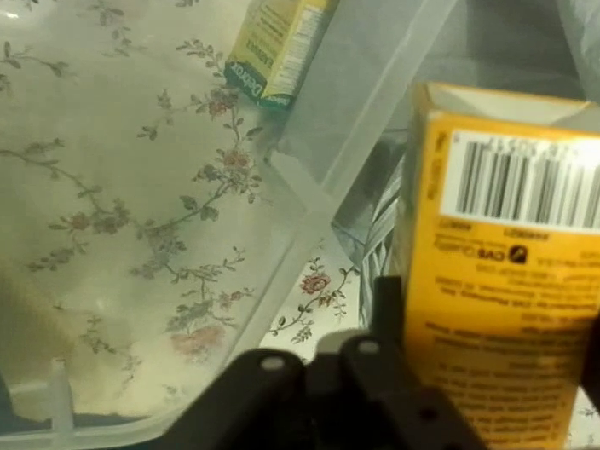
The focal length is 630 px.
How far is it from the yellow carton @ 285,29 over to the orange box @ 520,274? Report lengths in cm. Roughly is fine.

31 cm.

What's the depth to the orange box @ 520,274? Report lengths in cm. Roughly is fine.

13 cm.

What's the depth to the yellow carton @ 285,29? Report lengths in cm. Roughly is fine.

41 cm.

